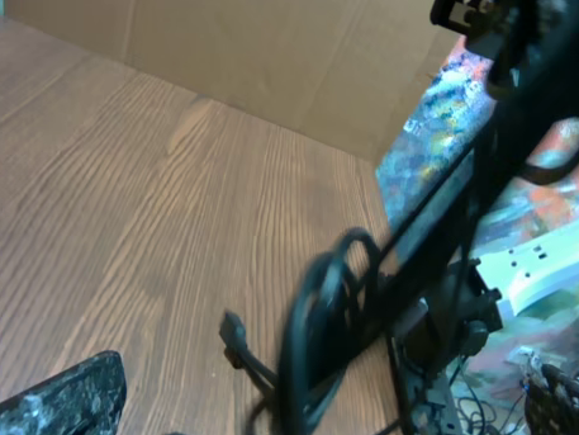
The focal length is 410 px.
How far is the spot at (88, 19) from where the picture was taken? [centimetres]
About 81.3cm from the camera.

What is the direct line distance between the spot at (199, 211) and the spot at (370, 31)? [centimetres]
Roughly 48.7cm.

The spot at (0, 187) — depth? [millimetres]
I'd estimate 515mm.

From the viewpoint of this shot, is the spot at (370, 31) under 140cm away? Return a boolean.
True

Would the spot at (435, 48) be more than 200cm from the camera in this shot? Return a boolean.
False

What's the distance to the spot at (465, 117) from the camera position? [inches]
Looks like 35.5in.

